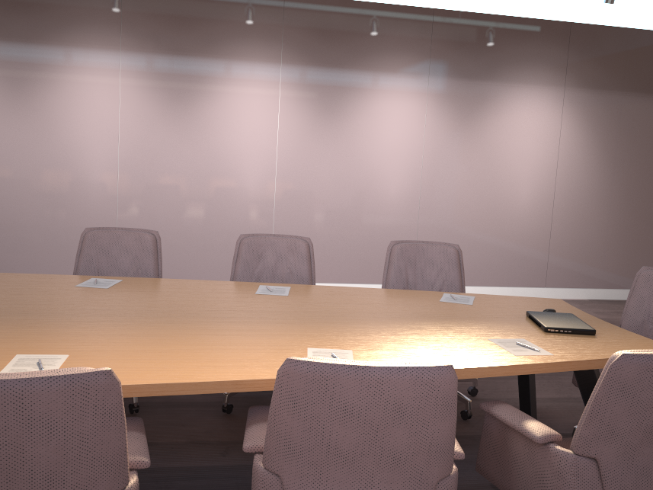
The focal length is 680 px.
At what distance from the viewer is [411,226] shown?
23.8 ft

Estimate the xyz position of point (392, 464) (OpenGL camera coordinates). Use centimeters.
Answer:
(18, -59, -183)

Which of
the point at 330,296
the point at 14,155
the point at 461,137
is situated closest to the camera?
the point at 330,296

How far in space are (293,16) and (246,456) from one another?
475cm

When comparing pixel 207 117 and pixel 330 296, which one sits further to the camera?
pixel 207 117

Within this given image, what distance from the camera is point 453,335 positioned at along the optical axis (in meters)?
2.87

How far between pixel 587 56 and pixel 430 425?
6.60m

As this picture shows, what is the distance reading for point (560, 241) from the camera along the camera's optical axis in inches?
299

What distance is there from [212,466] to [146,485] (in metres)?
0.33

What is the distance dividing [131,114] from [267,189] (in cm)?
151

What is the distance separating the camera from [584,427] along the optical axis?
2.10 meters

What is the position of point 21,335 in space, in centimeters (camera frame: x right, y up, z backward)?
(-113, -34, -250)

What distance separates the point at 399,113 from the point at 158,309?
461cm

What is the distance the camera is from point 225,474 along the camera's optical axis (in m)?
3.11

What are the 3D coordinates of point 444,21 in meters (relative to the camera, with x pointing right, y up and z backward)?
(1.23, 2.32, -7.00)

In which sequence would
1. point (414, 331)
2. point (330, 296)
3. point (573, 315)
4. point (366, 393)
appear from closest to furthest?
point (366, 393) → point (414, 331) → point (573, 315) → point (330, 296)

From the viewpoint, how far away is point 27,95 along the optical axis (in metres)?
6.35

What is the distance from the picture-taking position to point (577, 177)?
24.7 ft

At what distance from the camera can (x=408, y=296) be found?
143 inches

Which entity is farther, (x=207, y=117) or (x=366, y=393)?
(x=207, y=117)

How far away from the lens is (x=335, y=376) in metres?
1.74

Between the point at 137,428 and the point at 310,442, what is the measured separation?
0.58 m

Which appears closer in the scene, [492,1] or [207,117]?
[207,117]
